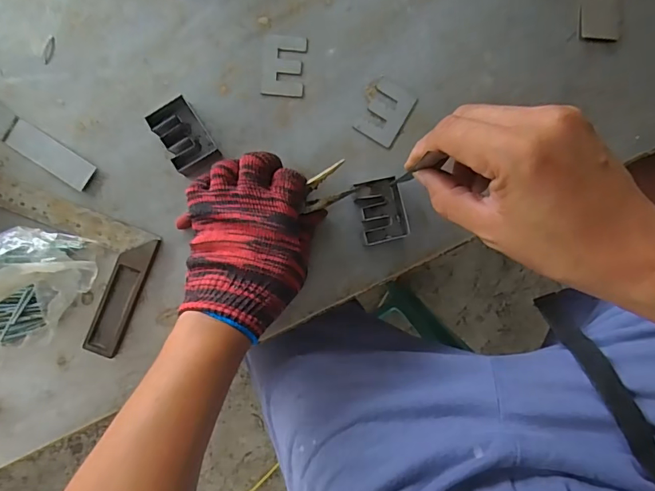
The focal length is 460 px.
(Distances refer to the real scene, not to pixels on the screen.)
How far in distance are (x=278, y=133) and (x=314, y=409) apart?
0.254m

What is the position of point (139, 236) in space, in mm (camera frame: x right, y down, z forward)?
(-165, -8, 404)

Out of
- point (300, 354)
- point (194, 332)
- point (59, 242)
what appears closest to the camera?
point (194, 332)

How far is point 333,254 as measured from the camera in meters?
0.417

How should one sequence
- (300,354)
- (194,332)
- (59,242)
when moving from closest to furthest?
(194,332), (59,242), (300,354)

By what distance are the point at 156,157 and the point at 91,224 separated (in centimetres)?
8.2

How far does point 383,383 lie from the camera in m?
0.425

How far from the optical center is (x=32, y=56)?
40.1 centimetres

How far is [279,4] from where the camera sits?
0.410m

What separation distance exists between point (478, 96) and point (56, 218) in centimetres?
39.1

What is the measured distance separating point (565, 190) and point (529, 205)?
17 millimetres

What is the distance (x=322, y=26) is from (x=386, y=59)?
6.5 centimetres

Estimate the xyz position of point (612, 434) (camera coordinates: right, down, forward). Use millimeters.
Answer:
(231, 154, 373)

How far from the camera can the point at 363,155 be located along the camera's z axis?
0.417m

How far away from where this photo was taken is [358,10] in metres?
0.412

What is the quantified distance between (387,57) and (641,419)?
0.374 metres

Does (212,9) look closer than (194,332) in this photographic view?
No

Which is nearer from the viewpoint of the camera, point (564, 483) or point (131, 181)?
point (564, 483)

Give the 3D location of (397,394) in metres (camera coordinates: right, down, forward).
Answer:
(0.064, 0.135, 0.418)

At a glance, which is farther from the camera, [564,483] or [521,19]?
[521,19]

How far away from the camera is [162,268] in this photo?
411 mm

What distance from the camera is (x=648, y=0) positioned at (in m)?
0.426

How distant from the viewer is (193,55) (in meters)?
0.409
